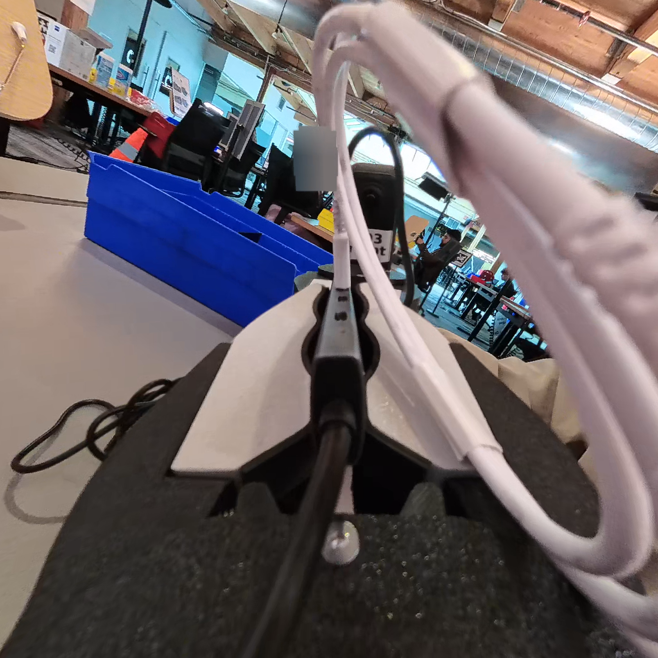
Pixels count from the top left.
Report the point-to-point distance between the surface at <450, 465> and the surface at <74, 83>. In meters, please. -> 3.17
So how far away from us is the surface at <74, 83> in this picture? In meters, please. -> 2.18
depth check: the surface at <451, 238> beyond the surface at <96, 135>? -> No
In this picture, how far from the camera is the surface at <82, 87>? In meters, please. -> 2.25
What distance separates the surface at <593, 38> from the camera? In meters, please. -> 2.86
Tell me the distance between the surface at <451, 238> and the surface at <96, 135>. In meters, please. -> 4.88
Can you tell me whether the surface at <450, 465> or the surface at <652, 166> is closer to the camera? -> surface at <450, 465>
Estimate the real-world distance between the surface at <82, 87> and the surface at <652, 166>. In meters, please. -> 5.22
